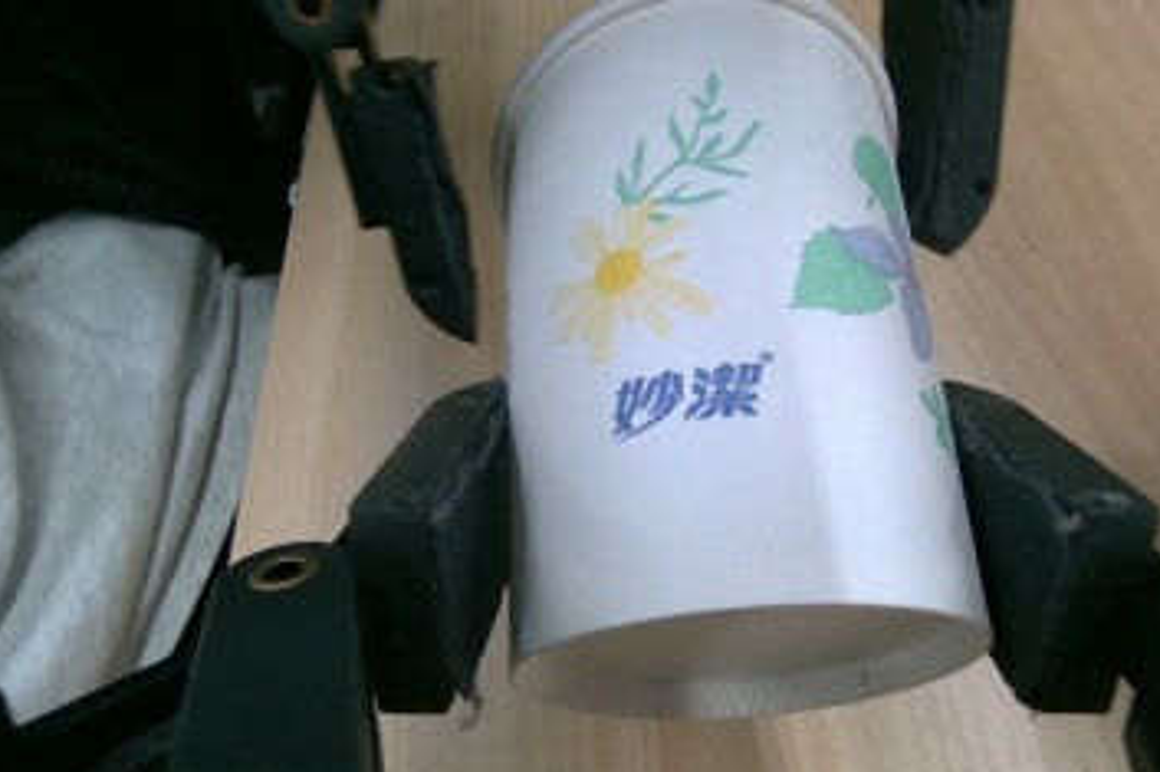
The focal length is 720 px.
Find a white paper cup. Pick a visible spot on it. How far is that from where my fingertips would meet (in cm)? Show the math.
Where the fingertips would meet: at (715, 435), depth ~ 11.2 cm
White paper cup: at (744, 579), depth ~ 6.2 cm
Forward = object depth - fingertip depth = 6.2 - 11.2 = -5.0 cm
Right of the fingertips ~ -0.1 cm
Down from the fingertips ~ 1.0 cm
Distance = sqrt(forward**2 + right**2 + down**2) = sqrt((-5.0)**2 + (-0.1)**2 + 1.0**2) = 5.1 cm
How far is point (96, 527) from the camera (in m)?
0.189
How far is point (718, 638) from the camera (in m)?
0.070
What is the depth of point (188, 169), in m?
0.301
